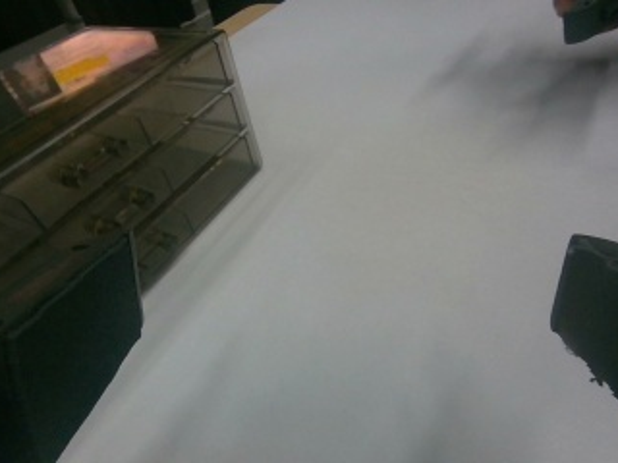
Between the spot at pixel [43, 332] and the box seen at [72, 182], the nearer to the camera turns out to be the spot at pixel [43, 332].
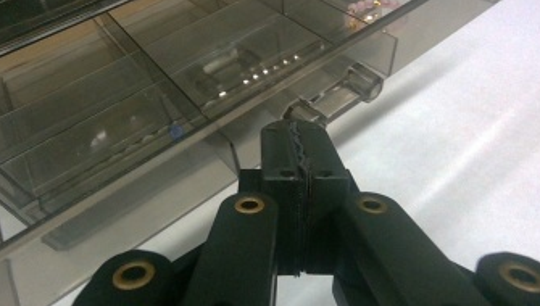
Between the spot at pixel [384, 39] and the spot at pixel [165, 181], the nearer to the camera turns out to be the spot at pixel [165, 181].
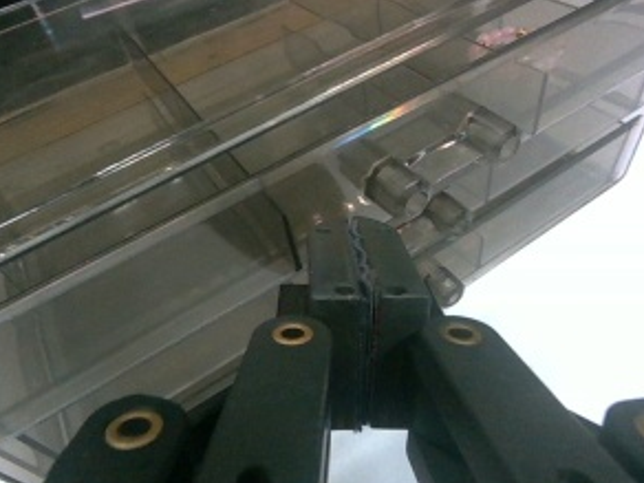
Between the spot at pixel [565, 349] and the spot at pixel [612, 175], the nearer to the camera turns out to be the spot at pixel [565, 349].
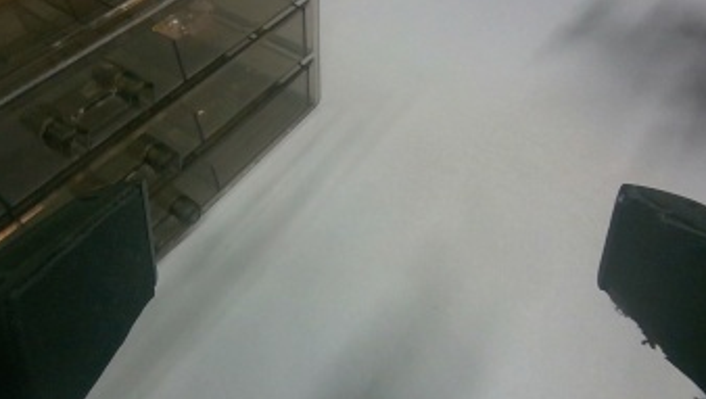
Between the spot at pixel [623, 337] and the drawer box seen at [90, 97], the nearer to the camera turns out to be the drawer box seen at [90, 97].
